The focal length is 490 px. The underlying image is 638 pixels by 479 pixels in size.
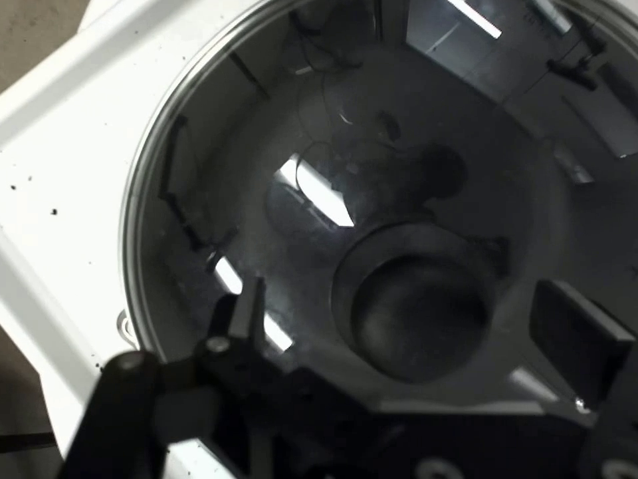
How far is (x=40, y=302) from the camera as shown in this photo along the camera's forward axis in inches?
14.23

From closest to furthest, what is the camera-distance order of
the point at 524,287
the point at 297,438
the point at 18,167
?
1. the point at 297,438
2. the point at 524,287
3. the point at 18,167

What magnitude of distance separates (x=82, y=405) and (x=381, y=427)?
14.05 inches

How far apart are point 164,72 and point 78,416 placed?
27.1 centimetres

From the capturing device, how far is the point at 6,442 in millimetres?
1126

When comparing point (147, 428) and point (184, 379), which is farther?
point (184, 379)

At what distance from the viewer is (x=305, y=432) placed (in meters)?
0.083

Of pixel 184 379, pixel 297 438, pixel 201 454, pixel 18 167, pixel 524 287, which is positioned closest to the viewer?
pixel 297 438

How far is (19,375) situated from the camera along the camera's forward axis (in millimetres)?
1306

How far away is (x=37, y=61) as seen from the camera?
1.070 meters

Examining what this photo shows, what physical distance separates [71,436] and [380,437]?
399 mm

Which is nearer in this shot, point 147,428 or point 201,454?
point 147,428

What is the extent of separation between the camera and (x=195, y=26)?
29.2 centimetres

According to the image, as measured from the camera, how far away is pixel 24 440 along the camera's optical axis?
1.156 metres

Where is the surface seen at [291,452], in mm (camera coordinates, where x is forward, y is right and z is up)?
(96, -5, -42)

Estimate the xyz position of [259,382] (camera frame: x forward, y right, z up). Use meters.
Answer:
(0.099, -0.012, -0.029)

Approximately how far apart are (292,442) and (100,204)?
0.293m

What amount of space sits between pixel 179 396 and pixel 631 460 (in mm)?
85

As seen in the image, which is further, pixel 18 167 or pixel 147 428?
pixel 18 167

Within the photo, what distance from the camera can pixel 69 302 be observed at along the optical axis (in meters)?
0.362

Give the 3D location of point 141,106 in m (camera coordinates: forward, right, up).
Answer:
(0.310, -0.114, 0.085)

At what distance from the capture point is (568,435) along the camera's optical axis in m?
0.092

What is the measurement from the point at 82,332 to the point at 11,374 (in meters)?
1.182
